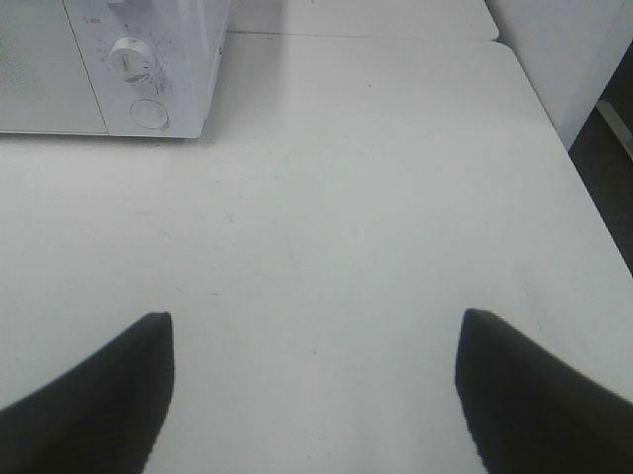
Between the point at 248,358 and the point at 630,18, how much farther out is the latter in mm?

roughly 110 mm

Between the point at 156,423 and the point at 136,154, how much farther out is the latter in mm?

roughly 406 mm

Between the point at 601,428 and the point at 104,118, how much farther out is the latter in mm?

roughly 421 mm

Now find how far the point at 156,423 is from the point at 104,118. I need it in mm.

roughly 445 mm

In this picture, how far from the camera is the point at 611,40 in mm?

roughly 498 mm

What is the true 3D distance from the point at 611,40 to the point at 136,154 in mm?

roughly 494 mm

how far the point at 248,358 from the point at 601,428
I need it in mm.

roughly 324 mm

